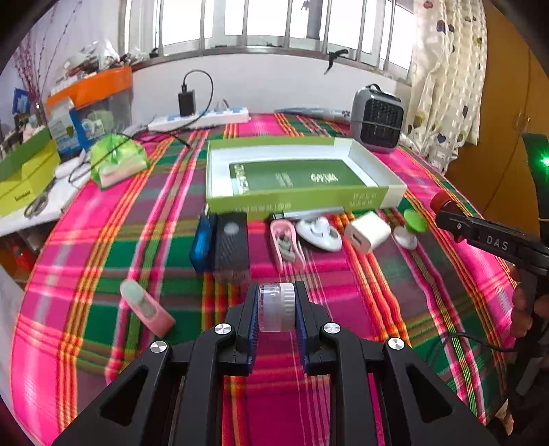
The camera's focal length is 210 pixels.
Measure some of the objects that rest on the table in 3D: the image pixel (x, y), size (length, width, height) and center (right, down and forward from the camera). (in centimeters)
pink nail clipper: [285, 246]; [4.8, 2.2, 1.7]; [0.9, 2.1, 17.9] cm
white plastic hook: [318, 232]; [4.3, 2.4, 2.6]; [3.9, 1.3, 18.4] cm

